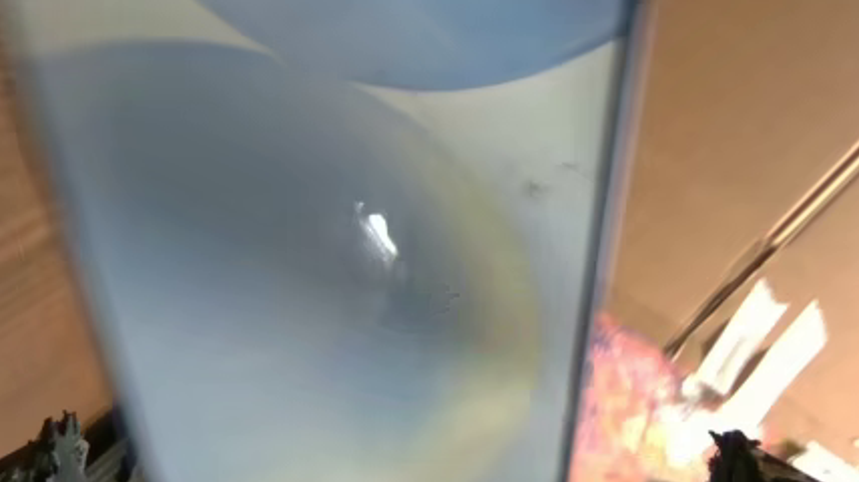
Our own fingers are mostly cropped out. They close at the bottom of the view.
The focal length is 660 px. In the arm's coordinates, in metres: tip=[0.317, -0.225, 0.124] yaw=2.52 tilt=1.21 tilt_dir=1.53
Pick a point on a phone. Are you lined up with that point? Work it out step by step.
Phone: at (324, 69)
Going straight down, the gripper lands at: (310, 405)
Gap right in the picture ≈ 0.033 m
Gap up in the picture ≈ 0.032 m
Picture right, in the arm's axes = (cos(yaw), sin(yaw)) = (cos(2.52), sin(2.52)) = (-0.813, 0.582)
Picture up, in the arm's axes = (-sin(yaw), cos(yaw)) = (-0.582, -0.813)
Move = gap right × picture right + gap up × picture up = 0.033 × (-0.813, 0.582) + 0.032 × (-0.582, -0.813) = (-0.045, -0.007) m
New position = tip + move = (0.317, -0.225) + (-0.045, -0.007) = (0.272, -0.232) m
Distance to move = √((-0.045)² + (-0.007)²) = 0.046 m
Lined up (within 0.02 m)? 0.046 ≥ 0.02, so no
